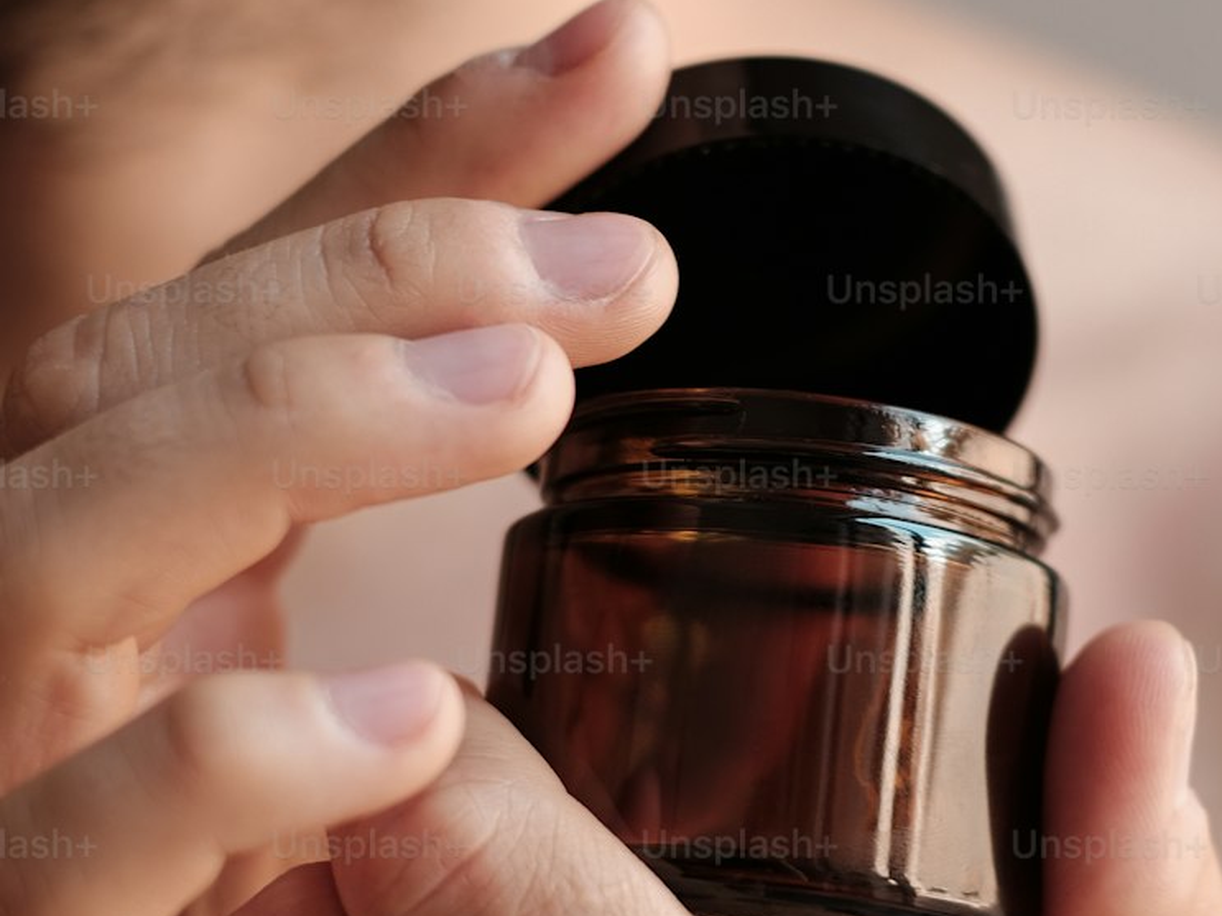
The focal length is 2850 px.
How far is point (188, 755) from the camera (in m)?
0.223
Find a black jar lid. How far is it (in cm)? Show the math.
Pixel: (821, 244)
Opposite edges: (625, 150), (1033, 342)
Size in the image = √((1033 − 625)² + (342 − 150)²) = 451 px
True size ≈ 4.8 cm
Depth = focal length × true size ÷ size in the image = 2850 × 4.8 ÷ 451 = 30.3 cm
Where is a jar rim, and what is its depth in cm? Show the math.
Pixel: (783, 431)
Opposite edges: (571, 426), (1043, 466)
Size in the image = √((1043 − 571)² + (466 − 426)²) = 474 px
True size ≈ 4.5 cm
Depth = focal length × true size ÷ size in the image = 2850 × 4.5 ÷ 474 = 27.1 cm
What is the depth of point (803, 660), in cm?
26.4
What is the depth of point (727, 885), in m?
0.263
